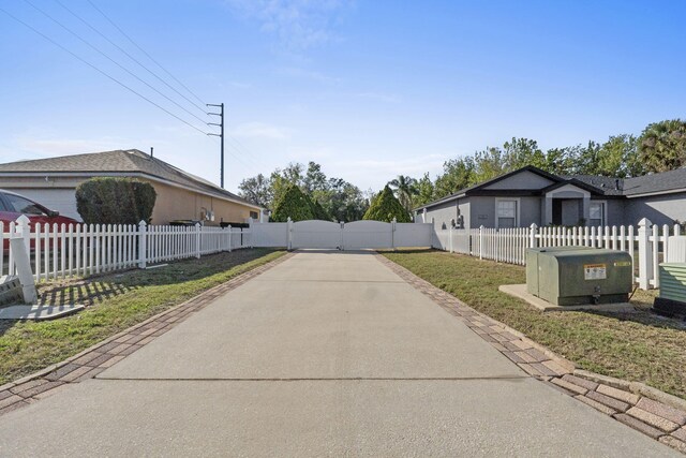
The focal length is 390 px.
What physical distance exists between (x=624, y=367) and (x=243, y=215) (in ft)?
94.1

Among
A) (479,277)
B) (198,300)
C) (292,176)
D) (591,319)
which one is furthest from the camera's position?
(292,176)

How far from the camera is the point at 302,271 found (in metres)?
10.8

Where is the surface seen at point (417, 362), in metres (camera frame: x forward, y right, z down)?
(3.90, 0.75, 1.34)

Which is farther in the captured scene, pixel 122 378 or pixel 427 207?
pixel 427 207

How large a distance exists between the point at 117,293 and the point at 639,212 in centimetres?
2431

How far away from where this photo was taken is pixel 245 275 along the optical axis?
9.90 metres

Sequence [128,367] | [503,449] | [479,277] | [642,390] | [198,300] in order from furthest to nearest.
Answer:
1. [479,277]
2. [198,300]
3. [128,367]
4. [642,390]
5. [503,449]

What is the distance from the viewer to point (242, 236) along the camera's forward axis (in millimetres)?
20828

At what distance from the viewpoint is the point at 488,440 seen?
2529 mm

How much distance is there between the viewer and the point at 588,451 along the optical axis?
244 cm

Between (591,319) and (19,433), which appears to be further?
(591,319)

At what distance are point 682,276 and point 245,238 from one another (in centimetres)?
1886

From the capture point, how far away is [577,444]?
251 cm

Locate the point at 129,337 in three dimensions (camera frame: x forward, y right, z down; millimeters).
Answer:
(4570, -2533, 1282)

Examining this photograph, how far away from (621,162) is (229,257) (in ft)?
161

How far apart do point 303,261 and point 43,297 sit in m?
8.41

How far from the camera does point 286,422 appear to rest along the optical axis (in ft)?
8.97

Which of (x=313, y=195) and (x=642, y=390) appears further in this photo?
(x=313, y=195)

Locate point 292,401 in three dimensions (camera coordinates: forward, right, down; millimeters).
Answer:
(3041, -401, 1360)

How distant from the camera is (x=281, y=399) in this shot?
3.07m

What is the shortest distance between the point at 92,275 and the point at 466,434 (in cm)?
895

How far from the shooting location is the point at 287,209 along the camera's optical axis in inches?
1135
